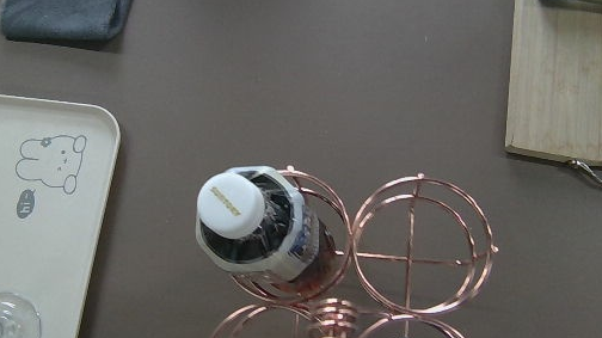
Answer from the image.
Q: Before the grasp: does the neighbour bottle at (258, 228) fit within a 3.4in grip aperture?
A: yes
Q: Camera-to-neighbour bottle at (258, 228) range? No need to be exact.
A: Estimated at 12in.
